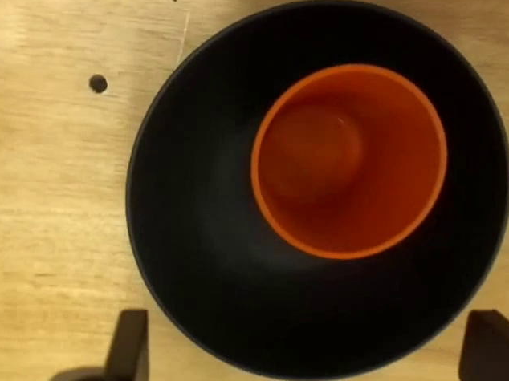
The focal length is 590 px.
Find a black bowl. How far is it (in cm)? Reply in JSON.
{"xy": [302, 316], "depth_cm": 32.0}
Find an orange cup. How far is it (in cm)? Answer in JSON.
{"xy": [348, 160], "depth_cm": 32.1}
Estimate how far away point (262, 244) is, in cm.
33.3
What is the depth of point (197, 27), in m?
0.306
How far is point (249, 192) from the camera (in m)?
0.325
